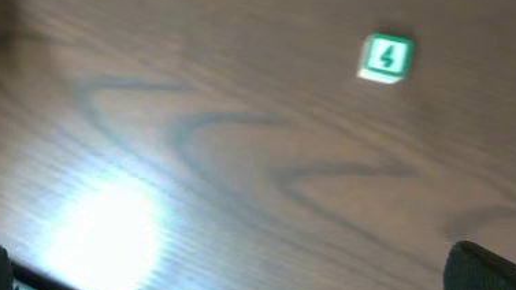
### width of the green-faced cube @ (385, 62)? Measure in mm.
That'd be about 35 mm.

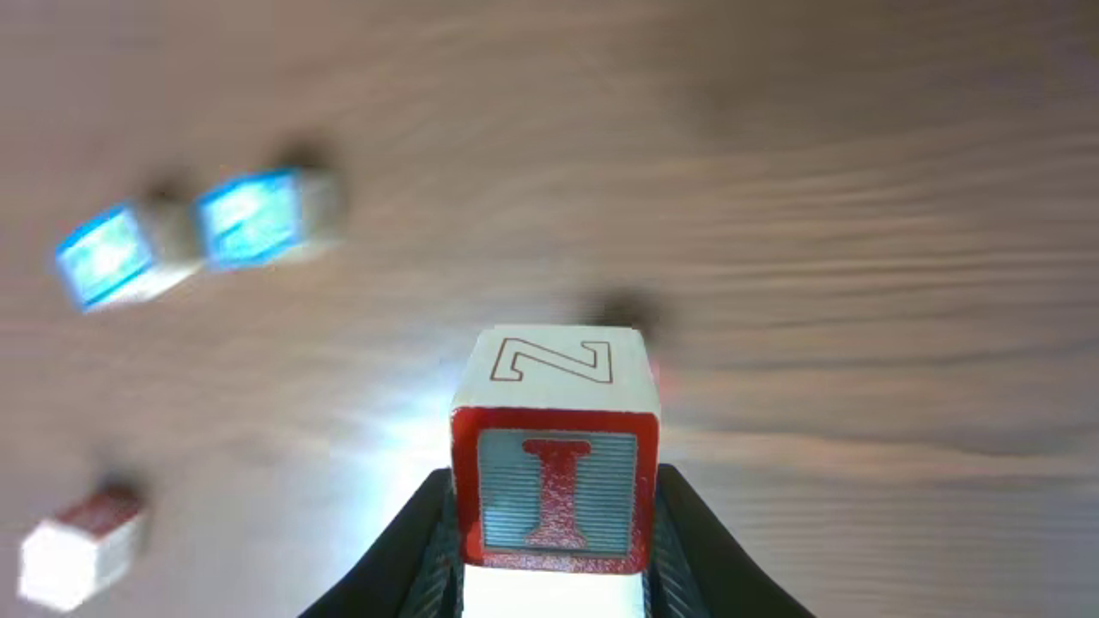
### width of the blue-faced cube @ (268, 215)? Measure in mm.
That'd be about 33 mm.

